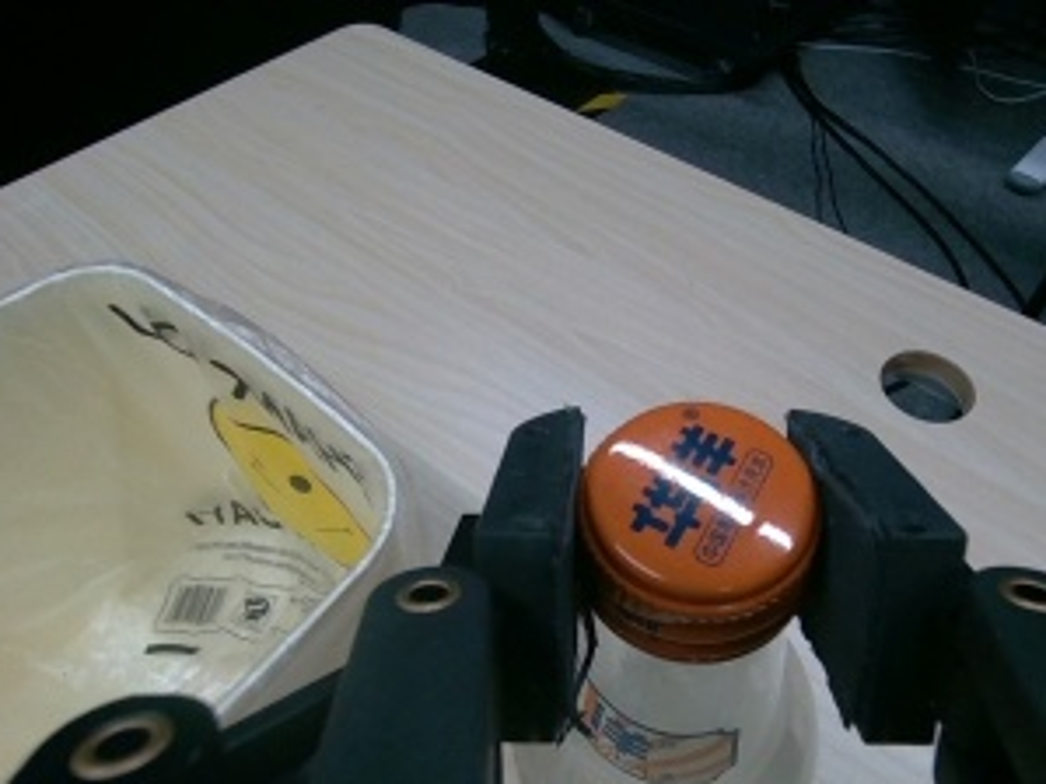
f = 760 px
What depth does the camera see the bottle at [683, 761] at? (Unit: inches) 3.9 inches
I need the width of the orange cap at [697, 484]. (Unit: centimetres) 2.5 centimetres
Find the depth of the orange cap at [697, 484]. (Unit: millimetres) 87 millimetres
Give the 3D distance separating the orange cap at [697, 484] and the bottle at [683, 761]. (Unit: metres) 0.039 metres
